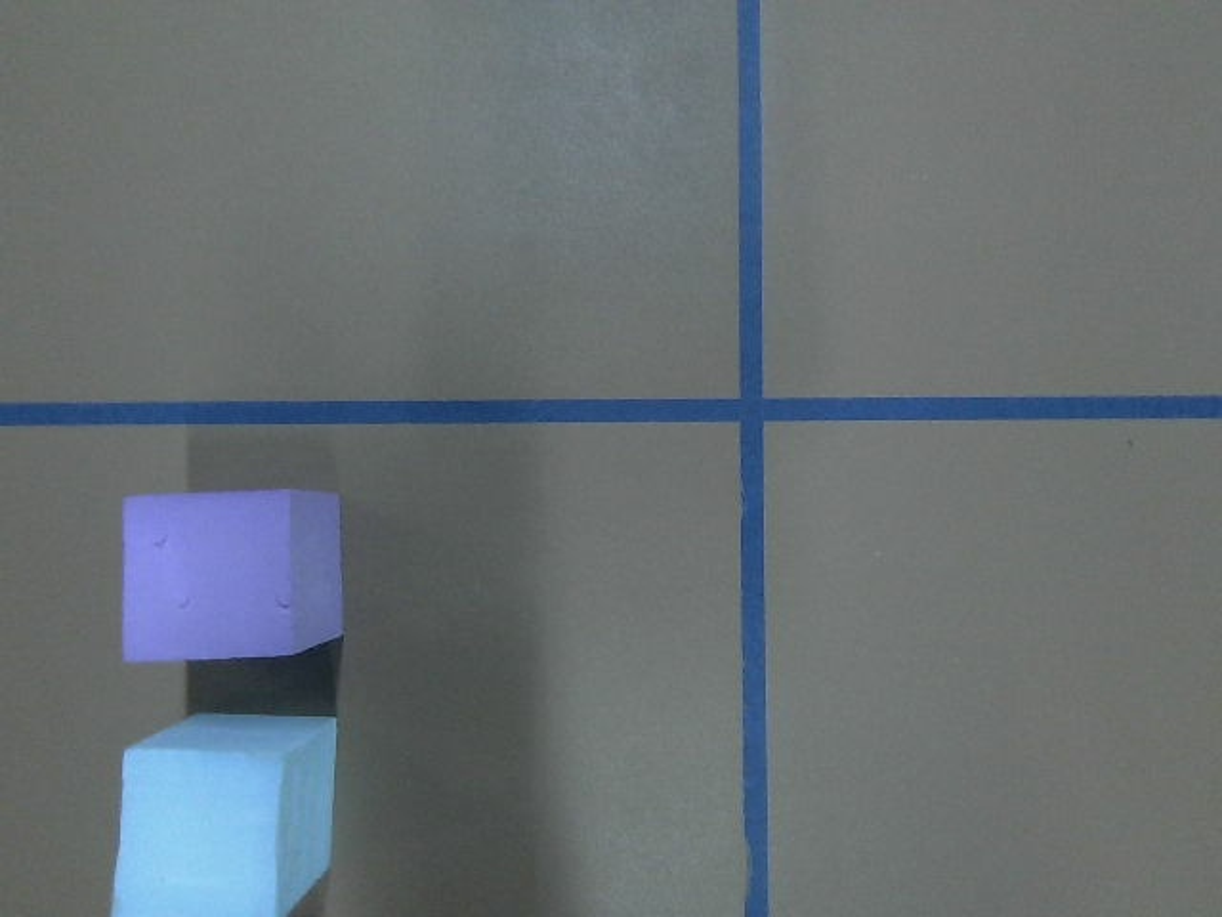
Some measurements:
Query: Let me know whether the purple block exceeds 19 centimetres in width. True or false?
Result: False.
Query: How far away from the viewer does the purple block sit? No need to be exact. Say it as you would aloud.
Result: Thirty-two centimetres.
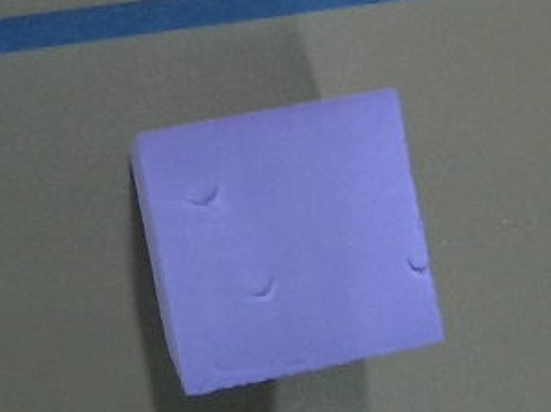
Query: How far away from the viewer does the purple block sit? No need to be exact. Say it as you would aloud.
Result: Nineteen centimetres.
